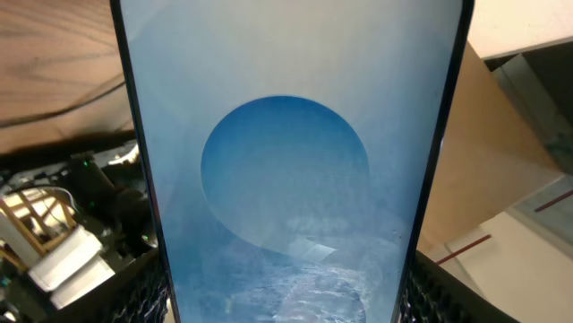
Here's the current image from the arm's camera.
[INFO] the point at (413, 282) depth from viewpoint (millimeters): 85
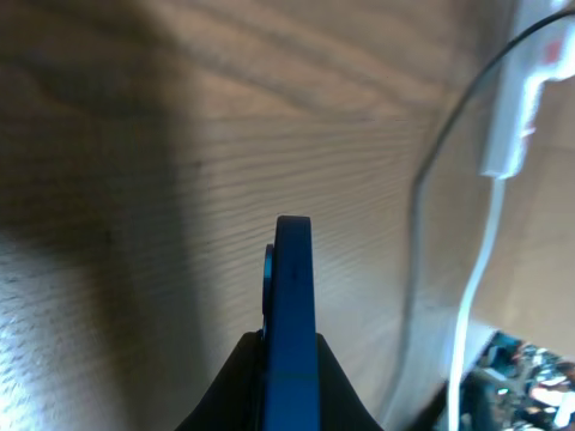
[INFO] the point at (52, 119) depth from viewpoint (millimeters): 98
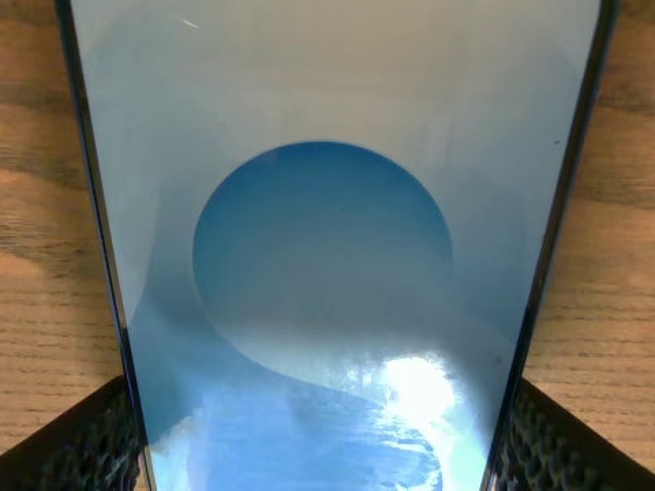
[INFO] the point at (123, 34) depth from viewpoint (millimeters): 65
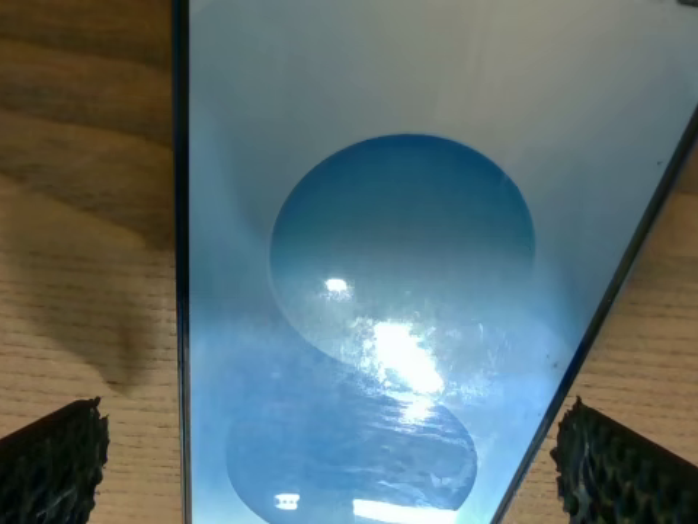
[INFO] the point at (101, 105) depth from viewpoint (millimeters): 75
